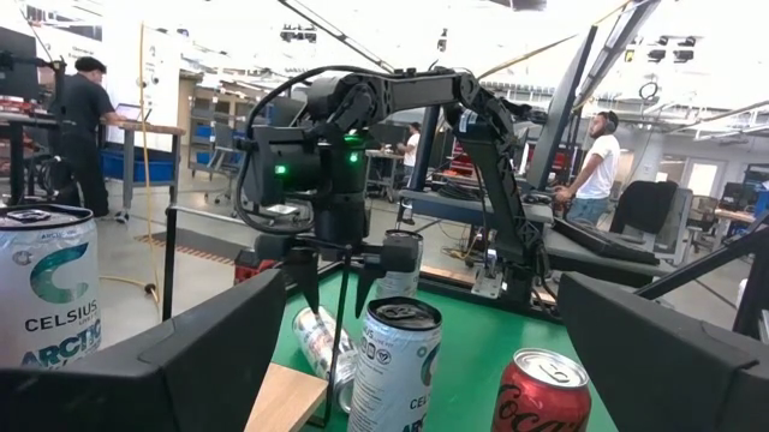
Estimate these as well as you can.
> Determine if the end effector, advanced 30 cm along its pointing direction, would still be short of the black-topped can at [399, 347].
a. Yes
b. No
b
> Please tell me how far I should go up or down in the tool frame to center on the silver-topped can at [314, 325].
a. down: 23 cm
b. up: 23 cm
a
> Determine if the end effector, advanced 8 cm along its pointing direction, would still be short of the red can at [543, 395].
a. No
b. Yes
b
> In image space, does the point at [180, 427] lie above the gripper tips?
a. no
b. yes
a
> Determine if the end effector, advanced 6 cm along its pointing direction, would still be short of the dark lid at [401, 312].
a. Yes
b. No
a
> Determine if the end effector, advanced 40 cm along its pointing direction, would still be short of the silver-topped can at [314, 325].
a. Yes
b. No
b
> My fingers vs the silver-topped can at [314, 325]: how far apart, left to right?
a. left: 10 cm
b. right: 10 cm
a
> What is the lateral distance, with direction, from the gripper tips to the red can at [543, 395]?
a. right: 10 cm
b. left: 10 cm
a
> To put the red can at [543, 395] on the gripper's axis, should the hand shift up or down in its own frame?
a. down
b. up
a
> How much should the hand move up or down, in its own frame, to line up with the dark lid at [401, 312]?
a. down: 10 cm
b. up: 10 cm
a
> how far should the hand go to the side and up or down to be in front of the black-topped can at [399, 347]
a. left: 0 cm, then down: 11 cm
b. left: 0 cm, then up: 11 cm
a
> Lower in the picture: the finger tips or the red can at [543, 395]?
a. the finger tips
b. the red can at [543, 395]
b
